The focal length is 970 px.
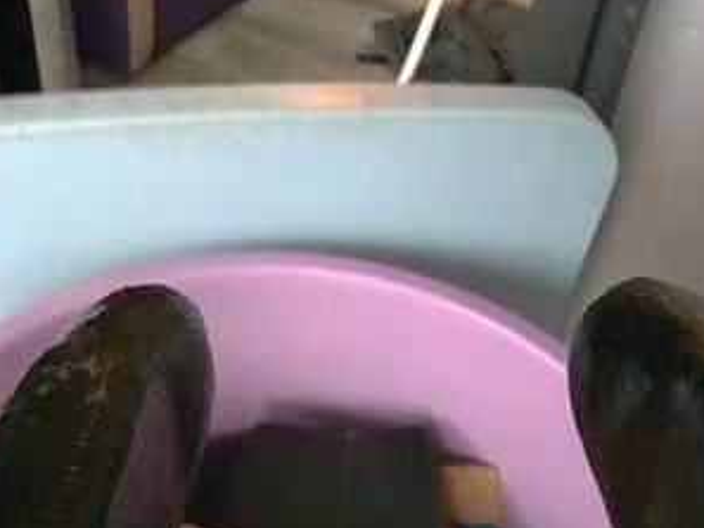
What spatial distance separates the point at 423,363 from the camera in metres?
0.428

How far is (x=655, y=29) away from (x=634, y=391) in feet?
2.363

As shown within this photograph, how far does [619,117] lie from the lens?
80.5cm

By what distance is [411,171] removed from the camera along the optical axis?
0.436 m

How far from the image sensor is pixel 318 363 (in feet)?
1.441

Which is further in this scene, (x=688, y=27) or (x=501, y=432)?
(x=688, y=27)

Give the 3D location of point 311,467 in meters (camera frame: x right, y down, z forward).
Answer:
(-0.018, 0.090, 0.426)

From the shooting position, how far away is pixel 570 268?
1.586 ft

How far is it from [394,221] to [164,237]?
0.105 metres

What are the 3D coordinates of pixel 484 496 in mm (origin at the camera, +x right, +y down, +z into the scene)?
(61, 107, 444)

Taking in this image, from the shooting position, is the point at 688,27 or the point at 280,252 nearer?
the point at 280,252

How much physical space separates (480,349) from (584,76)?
0.405m

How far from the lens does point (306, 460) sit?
428 mm

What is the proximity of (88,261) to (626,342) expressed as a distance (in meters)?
0.368

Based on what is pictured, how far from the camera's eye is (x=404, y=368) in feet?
1.420

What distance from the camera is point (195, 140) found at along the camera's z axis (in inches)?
16.12

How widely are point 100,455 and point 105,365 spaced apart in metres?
0.011

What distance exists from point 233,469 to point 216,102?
0.164 meters

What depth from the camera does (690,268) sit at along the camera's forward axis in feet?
2.803

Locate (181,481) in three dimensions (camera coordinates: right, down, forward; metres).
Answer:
(-0.017, 0.021, 0.093)
